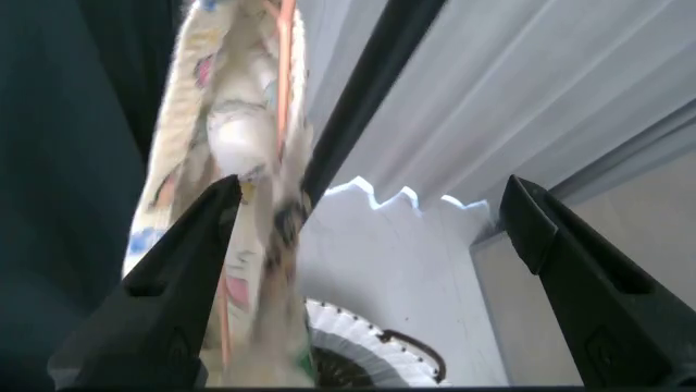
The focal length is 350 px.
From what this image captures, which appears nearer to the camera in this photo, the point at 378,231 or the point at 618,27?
the point at 618,27

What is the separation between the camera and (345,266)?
123.0cm

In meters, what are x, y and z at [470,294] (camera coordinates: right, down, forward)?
(0.503, 0.400, 1.387)

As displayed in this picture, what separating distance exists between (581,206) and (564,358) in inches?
19.24

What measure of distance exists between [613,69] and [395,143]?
2.063 feet

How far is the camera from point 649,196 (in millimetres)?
964

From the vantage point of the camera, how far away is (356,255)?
4.163 feet

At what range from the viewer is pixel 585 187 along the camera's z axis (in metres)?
1.170

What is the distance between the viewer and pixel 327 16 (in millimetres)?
750

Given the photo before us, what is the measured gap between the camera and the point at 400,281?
1290 mm

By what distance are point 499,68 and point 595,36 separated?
0.730 feet

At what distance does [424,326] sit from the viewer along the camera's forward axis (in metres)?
1.248

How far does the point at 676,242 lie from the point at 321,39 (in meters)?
1.047

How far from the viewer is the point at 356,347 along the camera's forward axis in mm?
777

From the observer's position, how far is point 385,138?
1.156 metres

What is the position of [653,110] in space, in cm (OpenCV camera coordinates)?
(95.5, -25.7, 106.2)

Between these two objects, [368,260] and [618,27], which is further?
[368,260]

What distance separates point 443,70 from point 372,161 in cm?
44.5

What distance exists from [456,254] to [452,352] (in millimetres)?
386

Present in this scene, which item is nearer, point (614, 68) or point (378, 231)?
point (614, 68)

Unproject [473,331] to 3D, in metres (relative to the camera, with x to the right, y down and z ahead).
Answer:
(0.491, 0.521, 1.317)
